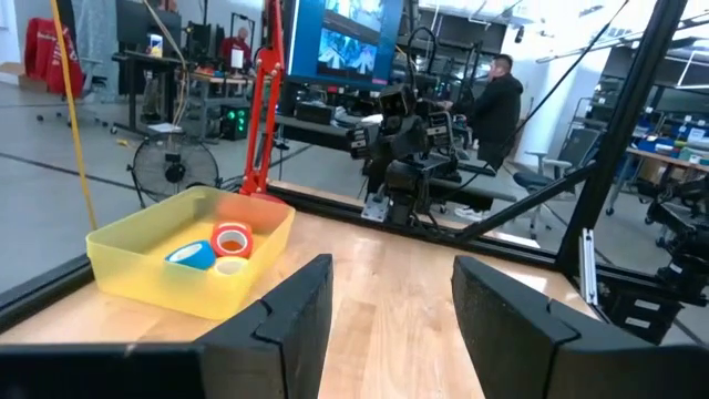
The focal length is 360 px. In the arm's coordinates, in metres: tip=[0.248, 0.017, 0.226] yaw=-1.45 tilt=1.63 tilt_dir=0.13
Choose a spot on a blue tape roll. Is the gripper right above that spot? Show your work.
Blue tape roll: at (195, 255)
Spot straight below the gripper: below the picture
Error right in the picture ≈ -0.188 m
Error up in the picture ≈ 0.323 m
Picture right, in the arm's axes = (cos(yaw), sin(yaw)) = (cos(-1.45), sin(-1.45)) = (0.121, -0.993)
Picture up, in the arm's axes = (-sin(yaw), cos(yaw)) = (0.993, 0.121)
Move = error right × picture right + error up × picture up = -0.188 × (0.121, -0.993) + 0.323 × (0.993, 0.121) = (0.298, 0.226) m
Goal = tip + move = (0.248, 0.017) + (0.298, 0.226) = (0.546, 0.243) m
Distance to move = √(0.298² + 0.226²) = 0.374 m
Lined up (within 0.02 m)? 0.374 ≥ 0.02, so no
